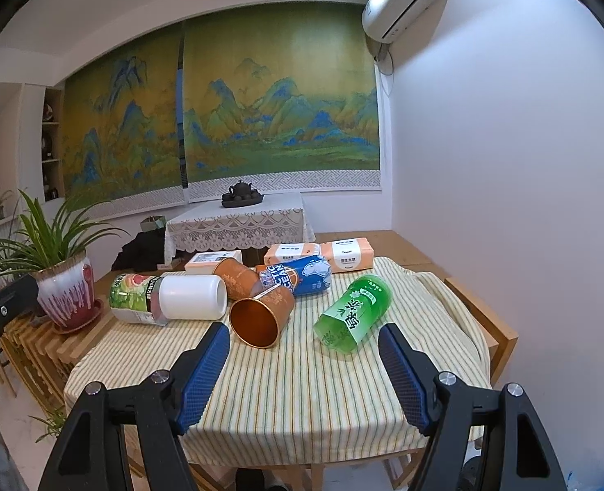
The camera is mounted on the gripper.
Estimate depth: point 434,313. -> 352 millimeters
Next: point 289,419 or point 432,244, which is closer to the camera? -> point 289,419
Compared with point 370,122, is point 505,237 closer to the camera? (yes/no) -> yes
Which would the camera see as farther away: point 331,324 or point 390,202? -> point 390,202
Give the 3D distance separating point 505,237 and point 370,122. -> 1356 millimeters
